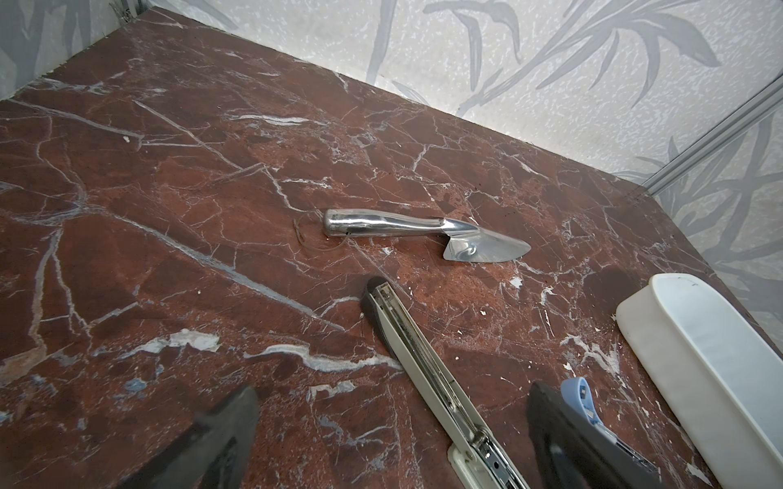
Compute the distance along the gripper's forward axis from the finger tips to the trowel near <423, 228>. 22.1 cm forward.
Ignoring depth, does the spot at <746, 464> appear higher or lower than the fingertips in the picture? In the picture, the spot at <746, 464> appears lower than the fingertips.
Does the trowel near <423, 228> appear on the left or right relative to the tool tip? Confirmed: right.
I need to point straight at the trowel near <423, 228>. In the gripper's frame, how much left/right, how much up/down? It's 4.1 cm right and 3.7 cm down.
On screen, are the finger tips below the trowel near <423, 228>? Yes.
